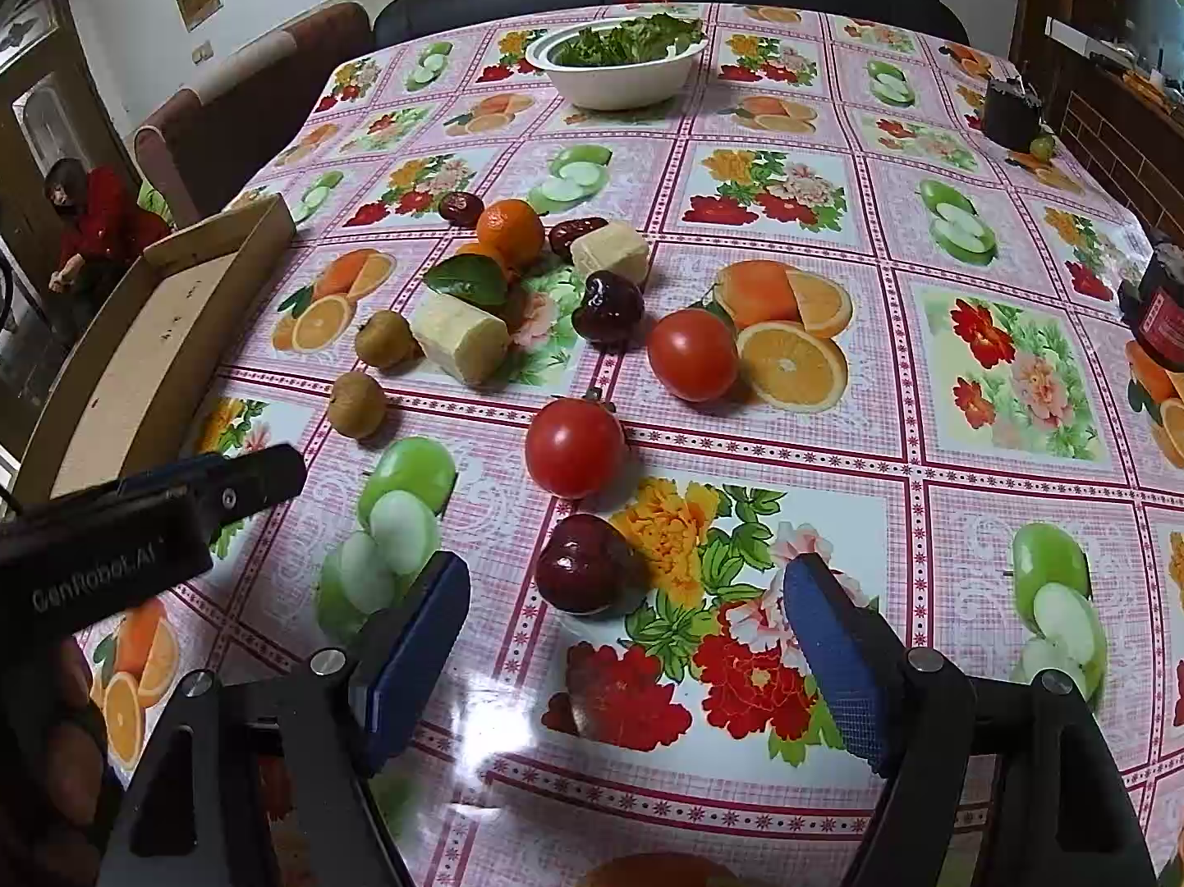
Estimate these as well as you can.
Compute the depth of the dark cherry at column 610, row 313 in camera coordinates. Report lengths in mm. Roughly 199 mm
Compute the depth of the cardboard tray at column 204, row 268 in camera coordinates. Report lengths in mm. Roughly 314 mm
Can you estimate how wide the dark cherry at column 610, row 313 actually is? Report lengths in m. Roughly 0.025 m
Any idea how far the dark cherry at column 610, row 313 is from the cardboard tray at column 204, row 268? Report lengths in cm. Roughly 39.5 cm
